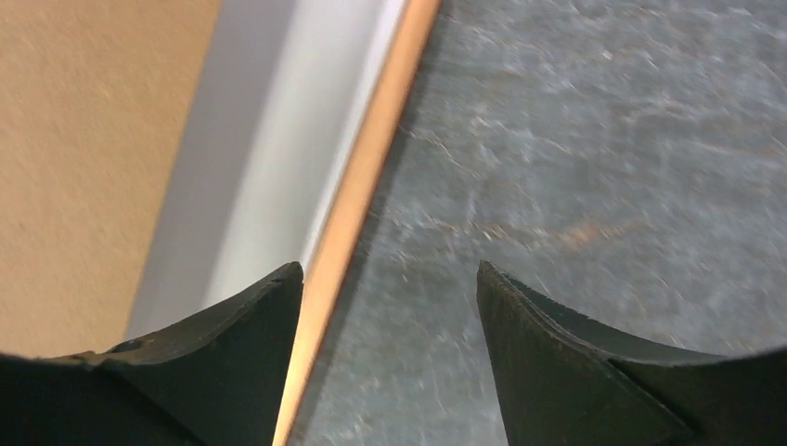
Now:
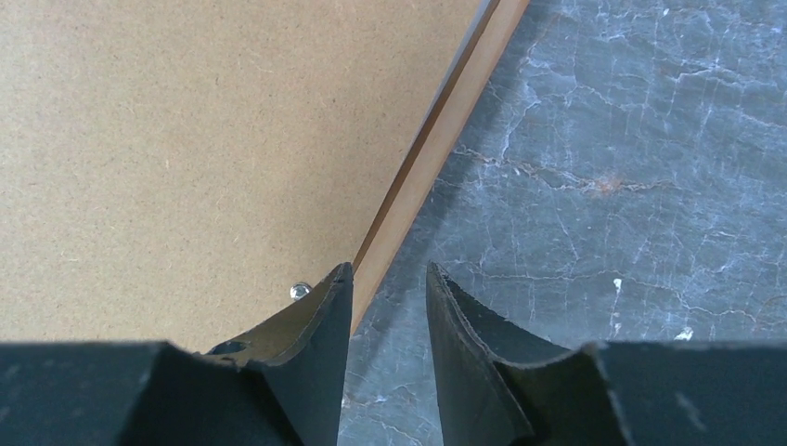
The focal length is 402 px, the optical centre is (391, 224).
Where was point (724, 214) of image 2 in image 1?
[702, 247]
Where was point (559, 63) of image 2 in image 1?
[512, 120]
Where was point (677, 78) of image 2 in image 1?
[631, 118]
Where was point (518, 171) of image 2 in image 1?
[488, 235]
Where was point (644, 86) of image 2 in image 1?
[600, 131]
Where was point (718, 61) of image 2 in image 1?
[667, 96]
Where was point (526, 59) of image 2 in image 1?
[479, 121]
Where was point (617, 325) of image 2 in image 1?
hidden
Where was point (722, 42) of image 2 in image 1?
[667, 77]
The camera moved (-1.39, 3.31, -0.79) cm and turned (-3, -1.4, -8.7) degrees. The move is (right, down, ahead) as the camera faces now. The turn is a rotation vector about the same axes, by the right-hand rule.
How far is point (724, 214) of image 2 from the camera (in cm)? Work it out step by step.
In image 1: (702, 247)
Lens distortion: small
Corrected for the turn = (702, 247) rotated by (3, 1.4, 8.7) degrees = (711, 274)
Parallax in y = 274 - 214 = 60 px
Pixels from centre = 274 - 224 = 50 px
Depth = (focal length · move down - pixels from centre · move ahead) / parallax = (402 · 3.31 - 50 · (-0.79)) / 60 = (1330.62 - (-39.5)) / 60 = 1370.12 / 60 = 22.8 cm
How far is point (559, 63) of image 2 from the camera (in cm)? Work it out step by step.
In image 1: (512, 120)
Lens distortion: small
Corrected for the turn = (512, 120) rotated by (3, 1.4, 8.7) degrees = (541, 117)
Parallax in y = 117 - 63 = 54 px
Pixels from centre = 117 - 224 = -107 px
Depth = (focal length · move down - pixels from centre · move ahead) / parallax = (402 · 3.31 - (-107) · (-0.79)) / 54 = (1330.62 - 84.53) / 54 = 1246.09 / 54 = 23.1 cm
